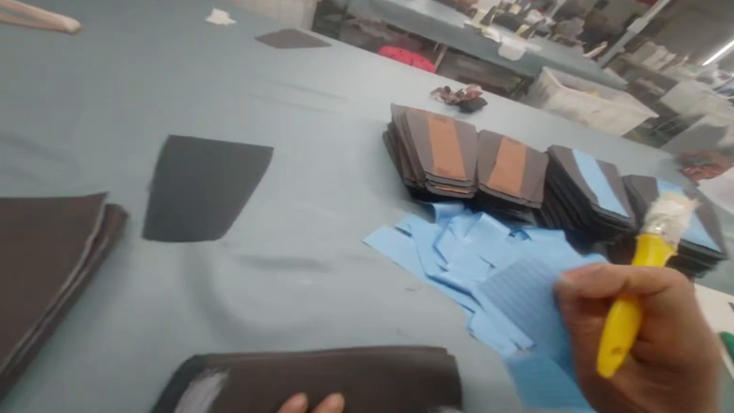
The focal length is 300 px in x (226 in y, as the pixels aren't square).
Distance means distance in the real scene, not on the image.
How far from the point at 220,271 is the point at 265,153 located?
0.785ft

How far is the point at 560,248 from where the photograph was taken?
0.386 metres

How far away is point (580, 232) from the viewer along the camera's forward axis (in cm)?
41.7

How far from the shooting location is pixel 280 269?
0.314 m

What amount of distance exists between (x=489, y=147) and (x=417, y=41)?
10.913ft

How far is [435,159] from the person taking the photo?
0.422 m

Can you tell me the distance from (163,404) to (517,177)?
19.18 inches

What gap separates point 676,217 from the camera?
16.9 cm

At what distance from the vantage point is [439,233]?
39.8 centimetres

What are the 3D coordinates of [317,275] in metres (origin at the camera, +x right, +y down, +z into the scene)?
(-0.051, 0.098, 0.318)

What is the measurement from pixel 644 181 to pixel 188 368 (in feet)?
2.375

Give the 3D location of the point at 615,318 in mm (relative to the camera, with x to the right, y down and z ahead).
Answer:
(126, 75, 137)

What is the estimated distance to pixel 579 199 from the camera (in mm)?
424

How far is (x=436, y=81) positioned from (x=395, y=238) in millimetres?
760

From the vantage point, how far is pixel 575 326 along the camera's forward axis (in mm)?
155

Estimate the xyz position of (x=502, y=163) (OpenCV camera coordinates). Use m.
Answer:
(0.214, -0.090, 0.450)

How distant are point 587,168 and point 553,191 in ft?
0.285

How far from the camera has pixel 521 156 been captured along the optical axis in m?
0.483
